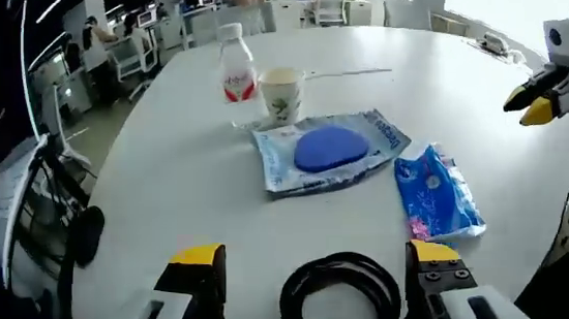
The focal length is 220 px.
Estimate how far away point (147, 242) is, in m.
0.20
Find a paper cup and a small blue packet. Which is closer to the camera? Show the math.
Paper cup: pixel (278, 85), depth ≈ 30.6 cm
Small blue packet: pixel (437, 197), depth ≈ 23.8 cm
Comparison: 23.8 < 30.6
Closer to the camera: small blue packet
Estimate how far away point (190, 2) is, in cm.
226.2
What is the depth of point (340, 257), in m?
0.20
